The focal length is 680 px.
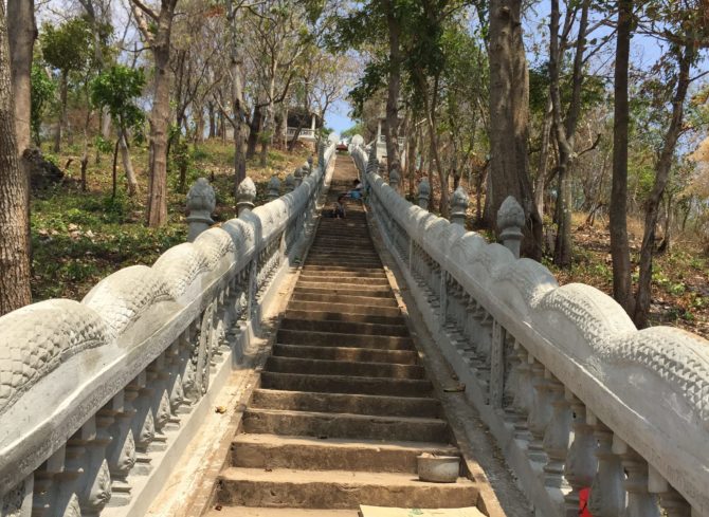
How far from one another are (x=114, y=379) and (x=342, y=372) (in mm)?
3223

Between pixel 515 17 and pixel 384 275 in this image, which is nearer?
pixel 515 17

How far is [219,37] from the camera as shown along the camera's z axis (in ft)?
101

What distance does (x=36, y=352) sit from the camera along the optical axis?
6.82 feet

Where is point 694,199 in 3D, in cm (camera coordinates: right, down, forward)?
(1451, -253, 2891)

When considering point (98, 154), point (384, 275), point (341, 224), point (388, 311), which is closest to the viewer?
point (388, 311)

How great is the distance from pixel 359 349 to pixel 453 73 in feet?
54.9

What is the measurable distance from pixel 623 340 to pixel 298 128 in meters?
36.8

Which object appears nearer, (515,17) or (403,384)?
(403,384)

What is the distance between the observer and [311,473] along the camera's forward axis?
424cm

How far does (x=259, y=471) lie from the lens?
4258mm

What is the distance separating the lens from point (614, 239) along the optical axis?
952cm

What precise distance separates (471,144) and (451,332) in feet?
55.4

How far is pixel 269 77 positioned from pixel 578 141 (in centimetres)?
1366

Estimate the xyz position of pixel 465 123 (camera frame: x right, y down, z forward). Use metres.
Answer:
(4.13, -5.06, 25.31)

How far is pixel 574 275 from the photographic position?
13.0m

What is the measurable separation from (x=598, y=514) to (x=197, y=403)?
266 centimetres

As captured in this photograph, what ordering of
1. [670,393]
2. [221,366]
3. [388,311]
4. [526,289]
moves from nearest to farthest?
[670,393], [526,289], [221,366], [388,311]

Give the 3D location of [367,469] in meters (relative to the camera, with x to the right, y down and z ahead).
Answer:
(0.08, 1.36, 4.34)

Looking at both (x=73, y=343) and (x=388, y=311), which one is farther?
(x=388, y=311)

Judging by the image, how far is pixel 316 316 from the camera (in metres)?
7.43

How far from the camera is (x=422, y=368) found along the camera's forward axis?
5.81 metres

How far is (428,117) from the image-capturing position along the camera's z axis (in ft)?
60.2
